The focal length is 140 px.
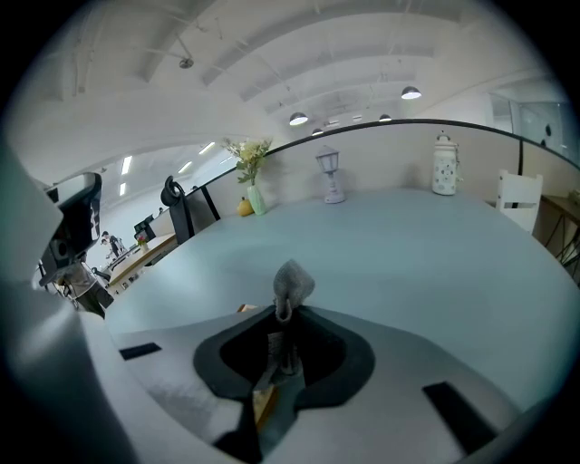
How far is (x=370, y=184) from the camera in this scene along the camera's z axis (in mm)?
473

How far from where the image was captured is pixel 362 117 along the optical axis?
3919mm

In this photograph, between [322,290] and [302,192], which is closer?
[322,290]

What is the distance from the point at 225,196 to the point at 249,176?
1.111 feet

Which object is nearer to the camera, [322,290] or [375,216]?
[322,290]

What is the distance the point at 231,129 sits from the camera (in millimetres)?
2932

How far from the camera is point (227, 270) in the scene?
0.885ft

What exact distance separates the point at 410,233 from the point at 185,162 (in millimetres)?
6537

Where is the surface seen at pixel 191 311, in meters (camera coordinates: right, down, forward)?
(-0.166, 0.127, 0.186)

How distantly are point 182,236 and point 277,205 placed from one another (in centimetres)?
72.7

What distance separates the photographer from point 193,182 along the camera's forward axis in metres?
5.437

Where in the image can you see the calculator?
[262,403]

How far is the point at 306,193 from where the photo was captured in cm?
59.1

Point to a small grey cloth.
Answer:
(292, 284)

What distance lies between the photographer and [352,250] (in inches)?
8.45

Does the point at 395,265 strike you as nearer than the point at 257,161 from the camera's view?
Yes

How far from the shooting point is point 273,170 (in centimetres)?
59.1

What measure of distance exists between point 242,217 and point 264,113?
5.245 metres

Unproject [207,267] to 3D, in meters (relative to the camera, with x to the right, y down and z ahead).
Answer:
(-0.203, 0.079, 0.308)
